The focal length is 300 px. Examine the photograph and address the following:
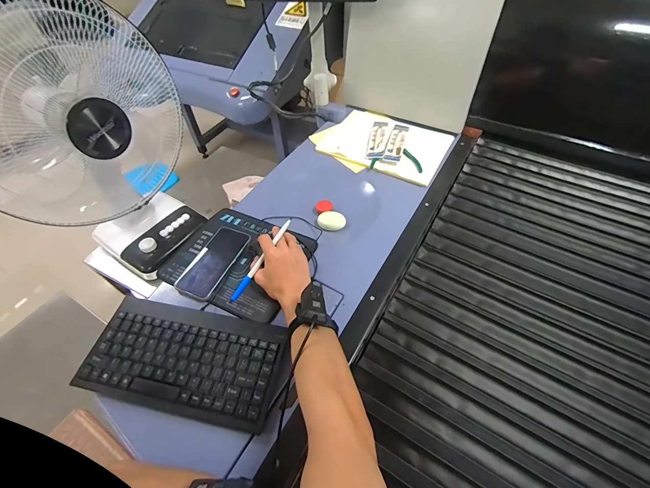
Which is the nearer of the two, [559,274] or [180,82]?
[559,274]

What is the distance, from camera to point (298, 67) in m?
1.344

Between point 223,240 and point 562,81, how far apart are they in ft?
4.522

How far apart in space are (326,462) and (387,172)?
2.066ft

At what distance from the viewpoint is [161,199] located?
101.9cm

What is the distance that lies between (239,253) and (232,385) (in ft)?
0.812

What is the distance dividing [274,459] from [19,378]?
816 mm

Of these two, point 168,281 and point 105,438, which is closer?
point 168,281

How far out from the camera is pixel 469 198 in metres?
0.695

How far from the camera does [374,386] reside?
0.457 m

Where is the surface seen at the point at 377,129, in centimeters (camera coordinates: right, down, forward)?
(14.7, -32.1, 84.5)

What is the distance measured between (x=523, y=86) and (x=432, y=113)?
25.96 inches

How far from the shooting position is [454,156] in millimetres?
787

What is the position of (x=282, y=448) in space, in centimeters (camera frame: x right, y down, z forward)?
(-5.3, 25.8, 38.0)

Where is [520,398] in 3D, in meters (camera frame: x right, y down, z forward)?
(0.282, 0.223, 0.436)

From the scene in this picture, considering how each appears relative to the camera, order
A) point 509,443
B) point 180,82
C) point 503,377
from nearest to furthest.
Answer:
point 509,443 < point 503,377 < point 180,82

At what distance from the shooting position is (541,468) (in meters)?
0.391

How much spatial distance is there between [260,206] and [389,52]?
0.582 metres

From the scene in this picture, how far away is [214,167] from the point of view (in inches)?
49.45

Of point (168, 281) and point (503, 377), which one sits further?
point (168, 281)

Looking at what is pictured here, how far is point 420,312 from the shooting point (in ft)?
1.727

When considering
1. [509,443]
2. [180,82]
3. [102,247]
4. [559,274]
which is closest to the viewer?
[509,443]

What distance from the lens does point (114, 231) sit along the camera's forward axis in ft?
3.094
